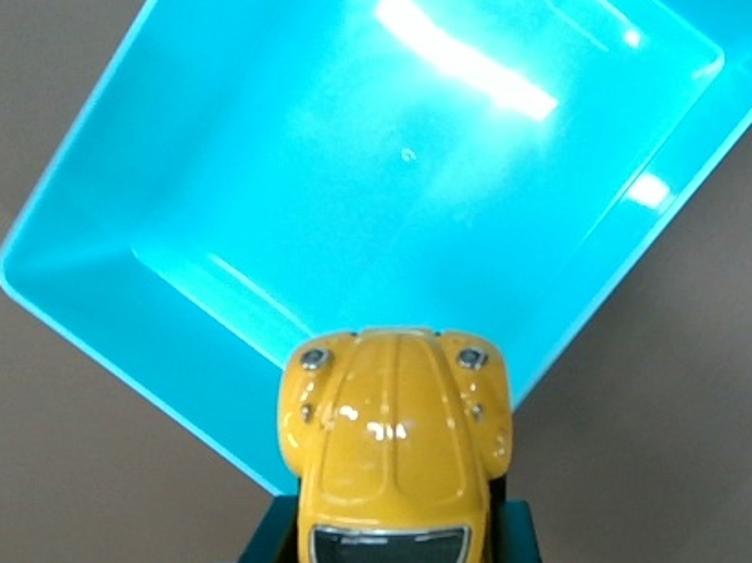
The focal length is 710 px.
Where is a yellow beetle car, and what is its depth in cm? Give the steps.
Location: (395, 417)
Endpoints: (299, 528), (488, 528)
Size in pixels = 488 - 299 = 189 px
Real size ≈ 3.6 cm
Depth = focal length × real size / size in pixels = 710 × 3.6 / 189 = 13.5 cm
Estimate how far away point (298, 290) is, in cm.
43.1
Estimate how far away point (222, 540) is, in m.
0.469
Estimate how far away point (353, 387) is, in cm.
14.4
